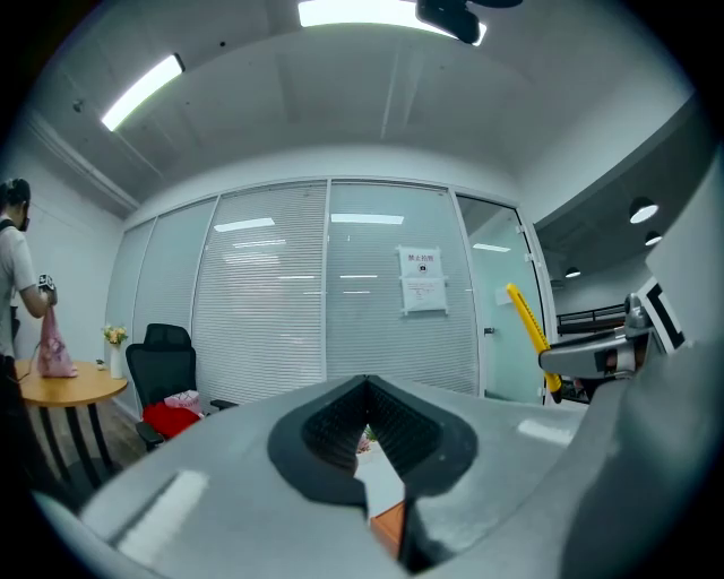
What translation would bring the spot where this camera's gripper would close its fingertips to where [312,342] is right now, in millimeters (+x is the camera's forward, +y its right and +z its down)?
(898, -325, 253)

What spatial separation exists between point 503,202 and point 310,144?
2064 mm

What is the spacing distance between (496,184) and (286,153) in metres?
2.203

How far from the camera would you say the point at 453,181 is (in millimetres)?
1350

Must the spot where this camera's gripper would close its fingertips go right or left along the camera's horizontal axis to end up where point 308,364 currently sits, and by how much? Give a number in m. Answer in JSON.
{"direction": "left", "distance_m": 0.352}

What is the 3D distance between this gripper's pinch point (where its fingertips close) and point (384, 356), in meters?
0.980

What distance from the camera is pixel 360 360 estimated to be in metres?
1.006

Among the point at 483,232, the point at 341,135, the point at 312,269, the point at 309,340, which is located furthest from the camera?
the point at 483,232

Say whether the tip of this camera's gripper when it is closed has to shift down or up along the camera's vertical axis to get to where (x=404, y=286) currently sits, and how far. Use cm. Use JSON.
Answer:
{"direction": "up", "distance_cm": 9.2}

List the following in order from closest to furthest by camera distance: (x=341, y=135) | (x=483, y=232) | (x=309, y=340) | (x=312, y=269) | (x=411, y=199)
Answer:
(x=309, y=340) → (x=312, y=269) → (x=411, y=199) → (x=341, y=135) → (x=483, y=232)

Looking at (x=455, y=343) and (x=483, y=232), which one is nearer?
(x=455, y=343)

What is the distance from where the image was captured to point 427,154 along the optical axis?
1397mm

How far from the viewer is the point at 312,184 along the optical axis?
1251 mm

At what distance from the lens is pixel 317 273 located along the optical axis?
1.096 metres

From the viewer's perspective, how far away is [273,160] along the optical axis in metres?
1.288

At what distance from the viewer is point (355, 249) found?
3.759 ft

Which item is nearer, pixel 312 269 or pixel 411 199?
pixel 312 269

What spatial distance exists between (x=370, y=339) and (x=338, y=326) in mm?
213

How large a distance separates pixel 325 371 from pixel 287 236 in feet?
3.108

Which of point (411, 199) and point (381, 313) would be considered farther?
point (411, 199)

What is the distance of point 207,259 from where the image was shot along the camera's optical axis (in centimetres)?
106.9

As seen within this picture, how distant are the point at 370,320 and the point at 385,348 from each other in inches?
7.86

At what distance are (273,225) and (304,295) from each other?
61.5 cm

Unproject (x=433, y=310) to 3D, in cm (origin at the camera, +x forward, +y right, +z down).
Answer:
(109.9, 46.8, 12.1)

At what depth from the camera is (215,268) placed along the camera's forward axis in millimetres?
1060

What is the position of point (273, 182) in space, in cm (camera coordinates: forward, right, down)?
(121.1, -77.6, -93.9)

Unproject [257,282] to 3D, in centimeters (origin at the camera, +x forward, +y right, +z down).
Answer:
(106.0, -73.1, -7.1)
